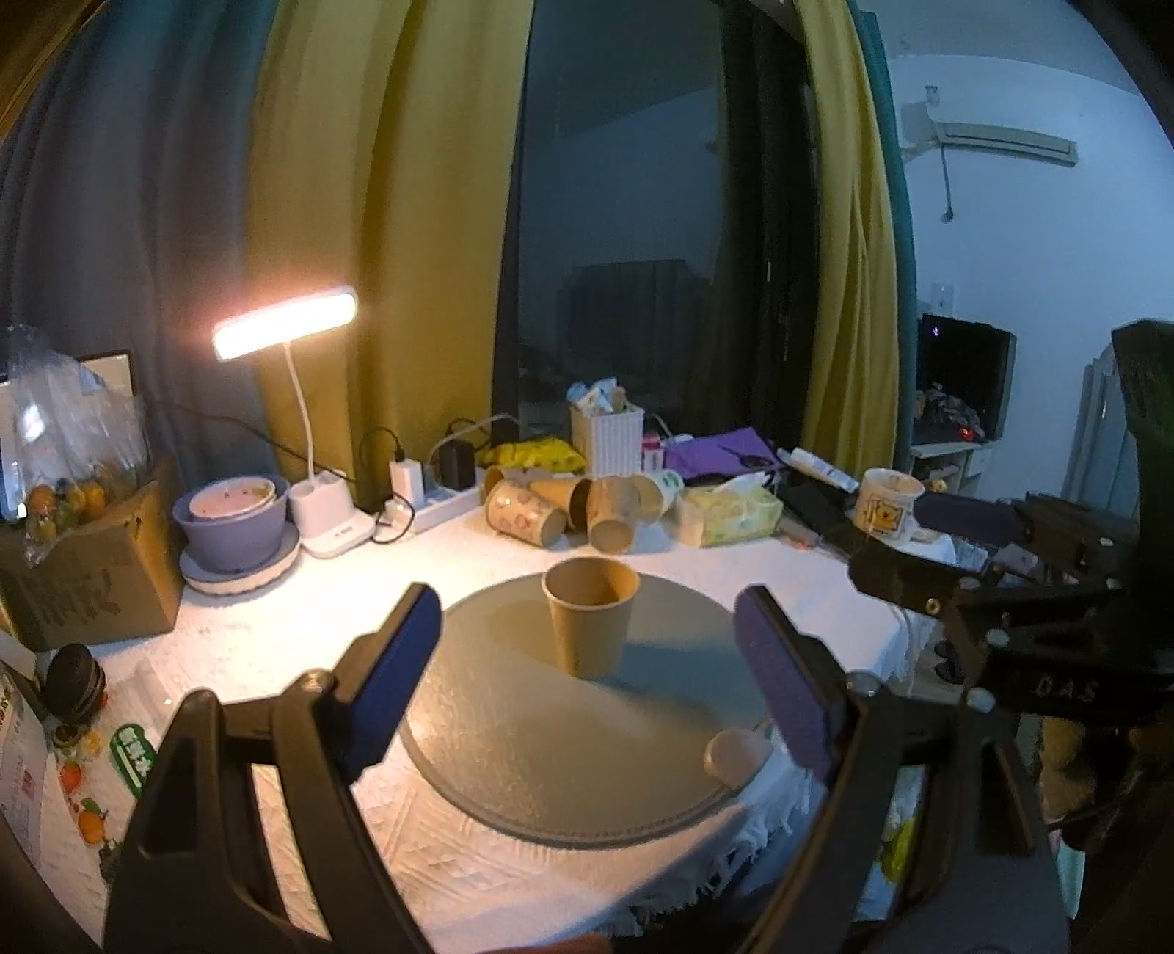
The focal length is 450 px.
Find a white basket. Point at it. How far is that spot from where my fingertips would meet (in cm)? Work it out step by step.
Where the fingertips would meet: at (584, 592), depth ≈ 13.1 cm
White basket: at (609, 442), depth ≈ 72.2 cm
Ahead = object depth − fingertip depth = 72.2 − 13.1 = 59.1 cm
Right of the fingertips ≈ 4.0 cm
Down from the fingertips ≈ -8.8 cm
Total distance = √(ahead² + right² + down²) = √(59.1² + 4.0² + (-8.8)²) = 59.9 cm
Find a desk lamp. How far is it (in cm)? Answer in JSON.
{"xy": [328, 518], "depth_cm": 52.7}
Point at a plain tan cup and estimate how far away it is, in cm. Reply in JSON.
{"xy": [588, 591], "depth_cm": 36.9}
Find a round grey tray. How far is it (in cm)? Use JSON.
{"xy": [552, 756], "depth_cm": 26.6}
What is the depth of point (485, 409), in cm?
68.9
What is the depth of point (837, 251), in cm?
97.9
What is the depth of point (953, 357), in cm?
138.0
